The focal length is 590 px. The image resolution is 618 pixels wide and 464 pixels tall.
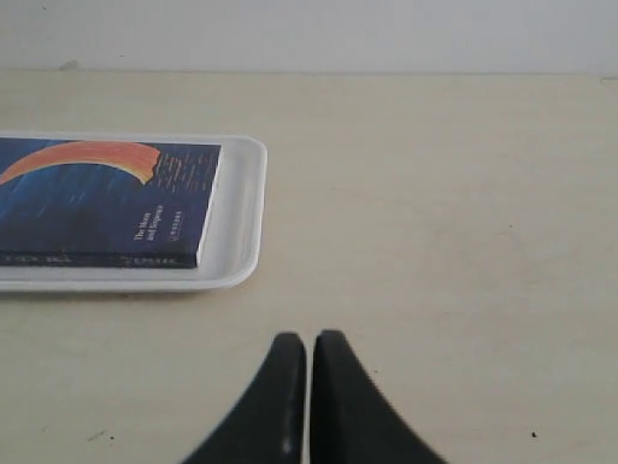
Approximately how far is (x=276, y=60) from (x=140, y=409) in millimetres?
445

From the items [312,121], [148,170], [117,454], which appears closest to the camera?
[117,454]

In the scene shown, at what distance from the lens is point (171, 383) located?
32.0 cm

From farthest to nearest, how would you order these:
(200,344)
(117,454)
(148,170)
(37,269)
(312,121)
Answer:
(312,121) > (148,170) > (37,269) > (200,344) > (117,454)

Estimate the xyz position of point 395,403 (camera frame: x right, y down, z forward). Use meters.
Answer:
(0.045, 0.089, 0.312)

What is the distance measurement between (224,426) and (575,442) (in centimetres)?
26.9

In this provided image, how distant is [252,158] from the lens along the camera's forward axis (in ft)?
1.640

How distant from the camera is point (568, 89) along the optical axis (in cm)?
64.0

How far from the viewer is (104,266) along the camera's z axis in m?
0.390

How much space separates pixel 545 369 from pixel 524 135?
0.932ft

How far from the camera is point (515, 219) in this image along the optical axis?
0.445 metres

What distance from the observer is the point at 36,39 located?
631 mm

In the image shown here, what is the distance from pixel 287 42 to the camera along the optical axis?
2.094 ft

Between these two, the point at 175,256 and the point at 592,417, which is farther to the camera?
the point at 175,256

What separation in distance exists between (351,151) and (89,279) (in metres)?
0.247

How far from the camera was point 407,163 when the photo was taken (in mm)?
507

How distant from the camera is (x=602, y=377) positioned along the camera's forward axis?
32.9 cm

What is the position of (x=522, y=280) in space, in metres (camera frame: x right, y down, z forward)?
(0.140, 0.032, 0.391)

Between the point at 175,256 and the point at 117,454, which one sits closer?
the point at 117,454

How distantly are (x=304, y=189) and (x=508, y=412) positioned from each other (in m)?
0.231

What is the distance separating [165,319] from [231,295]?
0.042 m

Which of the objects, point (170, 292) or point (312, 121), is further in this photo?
point (312, 121)

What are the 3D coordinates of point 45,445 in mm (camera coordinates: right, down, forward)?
(-126, 102, 291)
